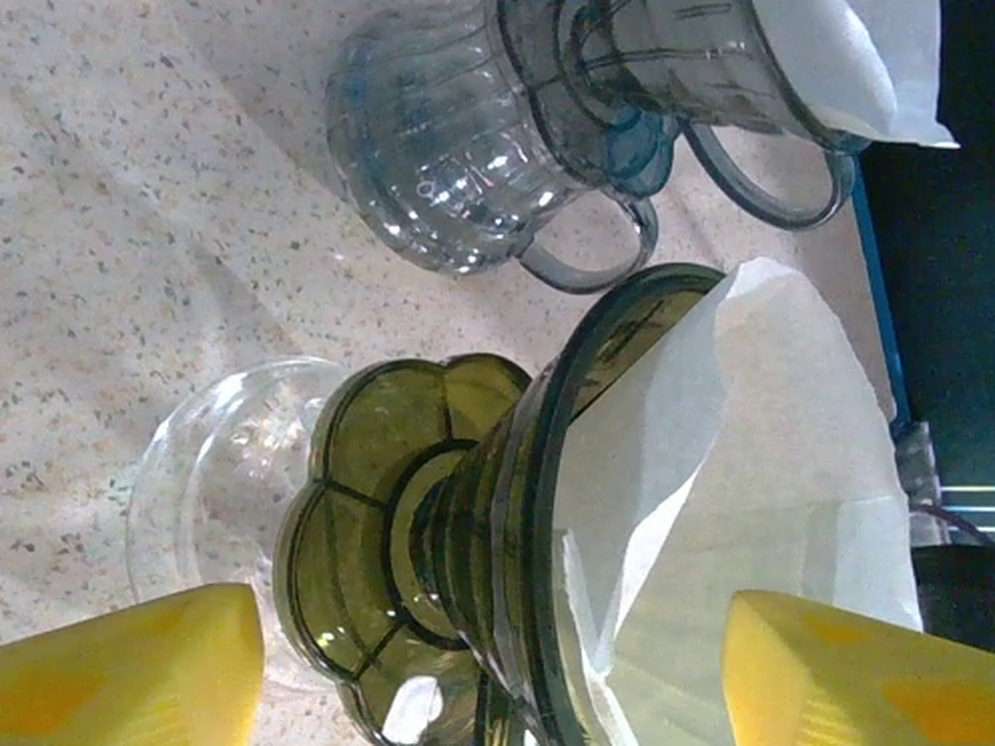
Seen from the wrist camera, the olive dripper at 442,564 is offset from the fingertips by 0.010 meters left.
To be level with the coffee filter at 741,486, the gripper must still advance 0.072 meters.
The distance from the camera to the olive dripper at 442,564 is 0.156 meters.
Relative to the jaws, the side-to-side position of the coffee filter at 741,486 is 0.055 meters right.
